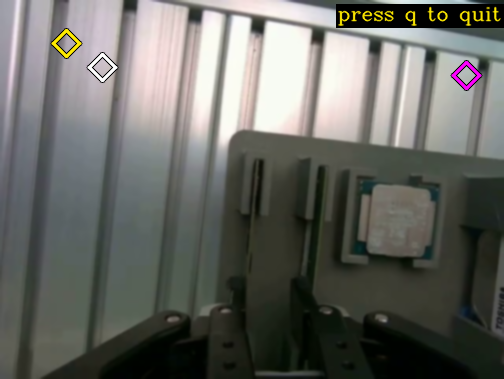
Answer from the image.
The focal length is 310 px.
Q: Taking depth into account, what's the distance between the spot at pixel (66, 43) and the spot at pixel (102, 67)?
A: 25 mm
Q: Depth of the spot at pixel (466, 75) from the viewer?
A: 214 mm
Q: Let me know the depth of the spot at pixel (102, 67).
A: 191 mm
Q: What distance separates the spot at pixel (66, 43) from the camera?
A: 189 mm
